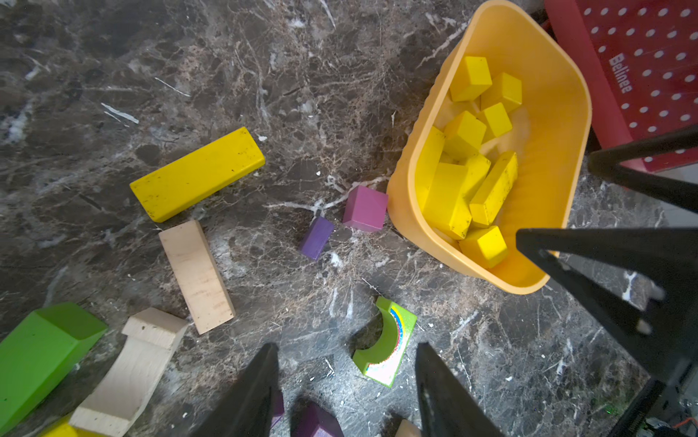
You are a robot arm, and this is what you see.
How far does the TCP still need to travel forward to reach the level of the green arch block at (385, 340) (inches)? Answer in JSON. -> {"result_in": 3.4}
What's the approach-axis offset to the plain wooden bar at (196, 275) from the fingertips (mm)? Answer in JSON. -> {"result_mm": 79}
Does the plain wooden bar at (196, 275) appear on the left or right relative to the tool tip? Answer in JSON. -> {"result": "left"}
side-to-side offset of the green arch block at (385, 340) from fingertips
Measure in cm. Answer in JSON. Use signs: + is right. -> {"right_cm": 3.5}
